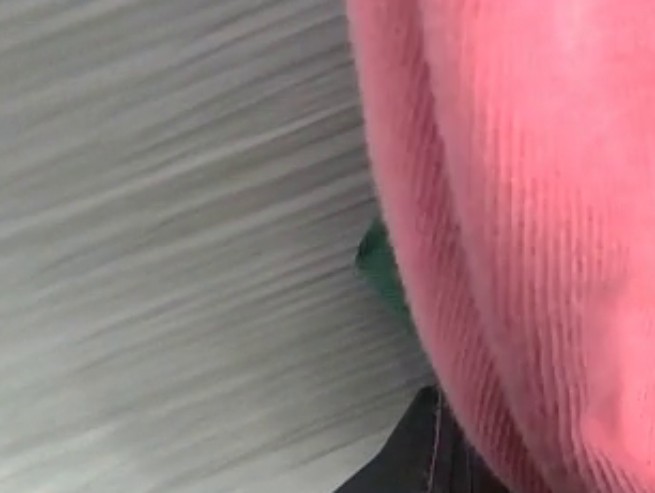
Operator: Checking: how far is pixel (71,249) from my camera right now?
Robot: 5.5in
Operator: From where this photo was taken, how far away is pixel (260,416)?
Robot: 5.9in
Operator: How far off is pixel (31,243) from whoever took this picture?
Robot: 5.4in
Operator: How far are pixel (71,249) and pixel (144,166) from each other?
Robot: 0.7in
